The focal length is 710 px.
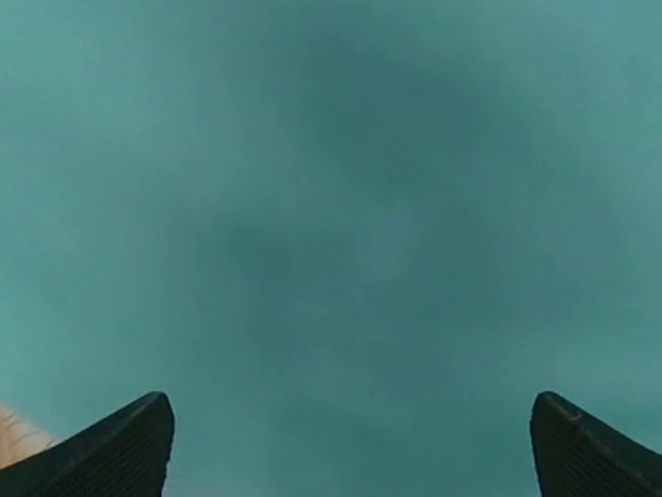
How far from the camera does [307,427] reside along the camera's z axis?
210 millimetres

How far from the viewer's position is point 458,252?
192mm

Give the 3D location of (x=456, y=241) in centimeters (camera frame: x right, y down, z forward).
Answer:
(3.4, -0.2, 19.1)

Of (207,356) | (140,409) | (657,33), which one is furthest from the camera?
(207,356)

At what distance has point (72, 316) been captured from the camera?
8.11 inches

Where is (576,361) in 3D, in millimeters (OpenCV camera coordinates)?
(71, 32, 198)

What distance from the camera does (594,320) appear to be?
194mm

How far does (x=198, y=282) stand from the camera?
0.20m

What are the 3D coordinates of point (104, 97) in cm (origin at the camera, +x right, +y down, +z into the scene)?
(-5.8, -3.9, 18.8)

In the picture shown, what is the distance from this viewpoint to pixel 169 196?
19.4cm

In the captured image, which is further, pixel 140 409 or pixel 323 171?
pixel 323 171

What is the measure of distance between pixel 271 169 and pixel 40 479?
112 mm

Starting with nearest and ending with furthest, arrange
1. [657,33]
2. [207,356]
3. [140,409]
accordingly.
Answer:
[140,409]
[657,33]
[207,356]

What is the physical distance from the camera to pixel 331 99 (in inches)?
7.24

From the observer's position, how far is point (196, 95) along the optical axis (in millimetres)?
186

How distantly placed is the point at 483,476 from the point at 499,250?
7.2 cm

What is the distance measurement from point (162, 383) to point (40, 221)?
0.06 m

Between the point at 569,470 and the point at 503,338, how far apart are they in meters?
0.08

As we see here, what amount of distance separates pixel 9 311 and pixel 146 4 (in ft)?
0.31

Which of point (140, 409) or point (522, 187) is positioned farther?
point (522, 187)

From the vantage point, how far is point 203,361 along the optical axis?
207 mm
